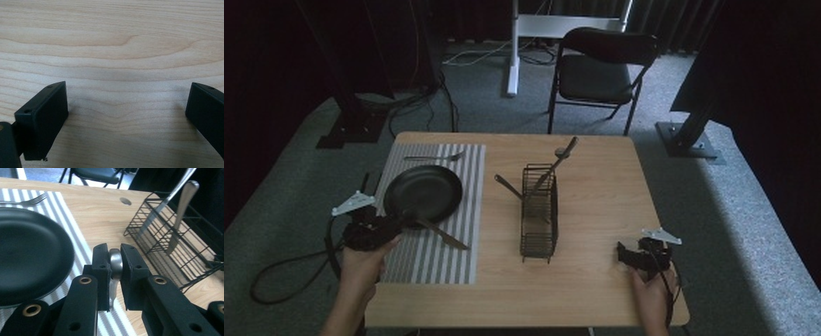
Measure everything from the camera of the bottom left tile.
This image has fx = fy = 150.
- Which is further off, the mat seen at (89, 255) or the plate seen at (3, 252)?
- It would be the mat.
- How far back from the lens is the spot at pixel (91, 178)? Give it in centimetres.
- It's about 106.5 cm away.
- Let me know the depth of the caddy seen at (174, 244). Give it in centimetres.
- Roughly 34.6 cm.
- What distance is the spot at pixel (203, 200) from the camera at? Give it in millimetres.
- That's 1325 mm.
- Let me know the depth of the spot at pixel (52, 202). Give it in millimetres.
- 406 mm.
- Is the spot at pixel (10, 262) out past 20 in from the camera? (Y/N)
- N
